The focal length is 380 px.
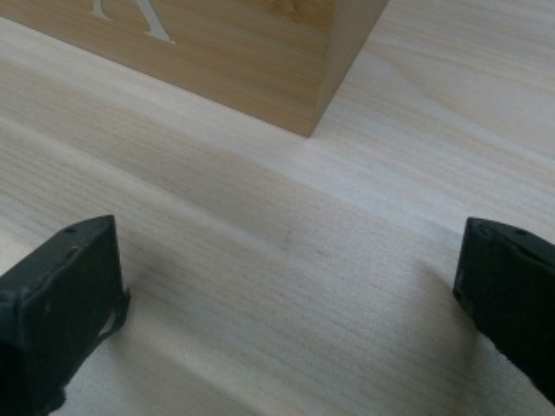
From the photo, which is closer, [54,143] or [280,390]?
[280,390]

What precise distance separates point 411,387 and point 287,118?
0.269 feet

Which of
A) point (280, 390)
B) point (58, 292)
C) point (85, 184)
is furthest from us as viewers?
point (85, 184)

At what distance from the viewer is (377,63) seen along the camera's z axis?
0.467ft

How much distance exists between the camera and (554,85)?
141 millimetres

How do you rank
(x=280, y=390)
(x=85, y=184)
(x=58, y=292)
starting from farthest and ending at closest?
1. (x=85, y=184)
2. (x=280, y=390)
3. (x=58, y=292)

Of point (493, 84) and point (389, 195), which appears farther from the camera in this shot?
point (493, 84)

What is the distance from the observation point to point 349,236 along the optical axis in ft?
0.355

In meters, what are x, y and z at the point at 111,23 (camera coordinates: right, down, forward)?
(-0.054, -0.061, 0.120)

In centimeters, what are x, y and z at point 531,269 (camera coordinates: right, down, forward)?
(4.4, 1.1, 6.8)

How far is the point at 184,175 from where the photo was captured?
11.5 centimetres

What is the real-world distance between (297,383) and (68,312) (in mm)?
54

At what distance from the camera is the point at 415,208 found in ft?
0.373

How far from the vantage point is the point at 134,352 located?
0.090 m

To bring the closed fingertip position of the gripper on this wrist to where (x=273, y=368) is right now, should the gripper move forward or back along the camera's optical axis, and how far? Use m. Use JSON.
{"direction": "back", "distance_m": 0.022}

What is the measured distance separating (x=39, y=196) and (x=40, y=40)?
7.3 centimetres

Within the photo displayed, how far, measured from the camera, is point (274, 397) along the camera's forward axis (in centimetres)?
8.8

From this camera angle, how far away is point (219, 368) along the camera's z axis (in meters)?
0.090

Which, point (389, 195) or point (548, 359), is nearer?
point (548, 359)

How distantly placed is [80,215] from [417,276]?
96 millimetres

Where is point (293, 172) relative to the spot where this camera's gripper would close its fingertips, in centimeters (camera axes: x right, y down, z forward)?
(0.3, -1.7, 0.5)

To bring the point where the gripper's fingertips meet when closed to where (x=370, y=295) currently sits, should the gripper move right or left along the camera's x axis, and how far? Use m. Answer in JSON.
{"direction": "right", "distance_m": 0.022}

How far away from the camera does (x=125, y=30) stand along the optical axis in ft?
0.391

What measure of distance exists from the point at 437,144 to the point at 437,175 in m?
0.012

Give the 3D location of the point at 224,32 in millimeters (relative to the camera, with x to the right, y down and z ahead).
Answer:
(-15, -48, 103)

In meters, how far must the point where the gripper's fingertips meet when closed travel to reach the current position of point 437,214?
0.045
